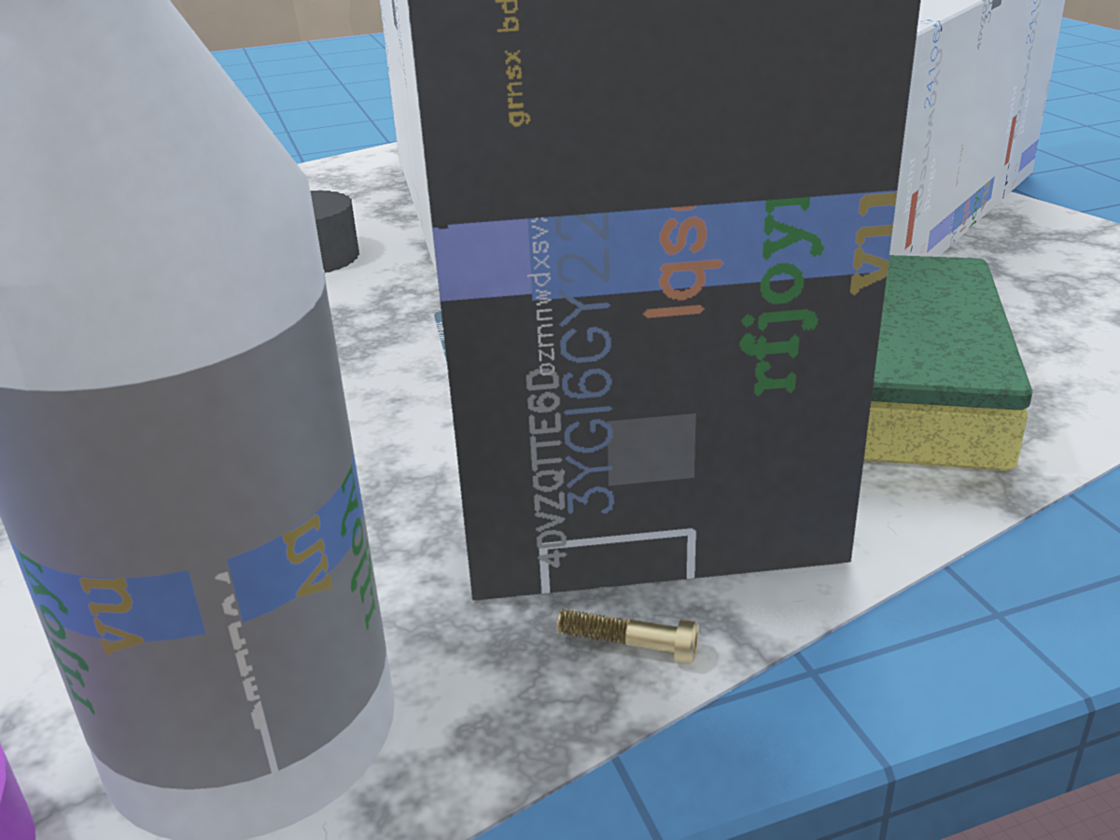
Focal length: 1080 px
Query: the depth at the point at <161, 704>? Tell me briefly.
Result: Its depth is about 18.3 centimeters.
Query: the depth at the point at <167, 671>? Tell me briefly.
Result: Its depth is about 18.0 centimeters.
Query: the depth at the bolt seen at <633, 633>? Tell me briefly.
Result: Its depth is about 23.7 centimeters.
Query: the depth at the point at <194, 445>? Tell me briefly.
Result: Its depth is about 16.1 centimeters.
